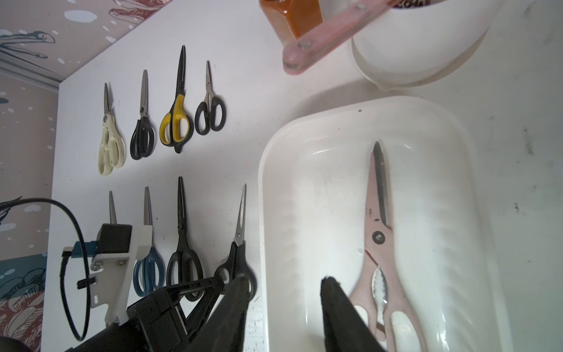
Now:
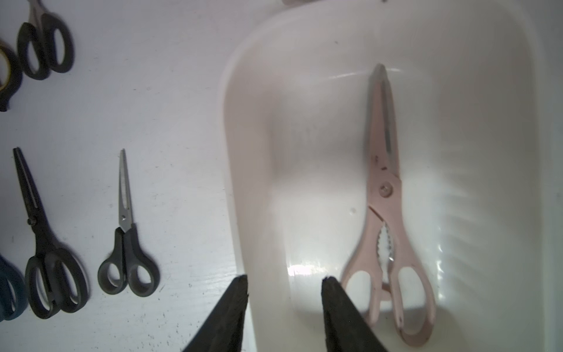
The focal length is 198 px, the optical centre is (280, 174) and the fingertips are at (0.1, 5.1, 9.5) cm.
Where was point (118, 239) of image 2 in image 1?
[232, 251]
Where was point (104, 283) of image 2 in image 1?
[218, 283]
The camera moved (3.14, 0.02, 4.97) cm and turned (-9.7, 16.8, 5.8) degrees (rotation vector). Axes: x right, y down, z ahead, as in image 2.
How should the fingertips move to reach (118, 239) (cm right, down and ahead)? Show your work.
In image 1: (232, 251)
Lens distortion: small
Without the rotation = (232, 251) rotated by (9.7, -16.8, -5.8) degrees = (176, 228)
Shift in x = 176 - 118 = 58 px
Pixels from centre = 176 - 280 = -104 px
Depth = (focal length * move right - pixels from centre * move ahead) / shift = (198 * 3.14 - (-104) * 4.97) / 58 = (621.72 - (-516.88)) / 58 = 1138.6 / 58 = 19.6 cm
Right of the camera ~ -16.1 cm
Down from the camera ~ 6.1 cm
Offset = (right, down, depth) - fingertips = (-16.1, 6.1, 19.6) - (0.1, 5.1, 9.5) = (-16.2, 1.0, 10.1) cm
Between the fingers? no
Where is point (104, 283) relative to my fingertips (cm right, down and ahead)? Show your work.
In image 1: (218, 283)
Lens distortion: small
Without the rotation = (218, 283) rotated by (9.7, -16.8, -5.8) degrees = (165, 263)
Shift in x = 165 - 104 = 61 px
Pixels from centre = 165 - 280 = -115 px
Depth = (focal length * move right - pixels from centre * move ahead) / shift = (198 * 3.14 - (-115) * 4.97) / 61 = (621.72 - (-571.55)) / 61 = 1193.27 / 61 = 19.6 cm
Right of the camera ~ -17.5 cm
Down from the camera ~ 10.1 cm
Offset = (right, down, depth) - fingertips = (-17.5, 10.1, 19.6) - (0.1, 5.1, 9.5) = (-17.6, 5.0, 10.1) cm
Between the fingers? no
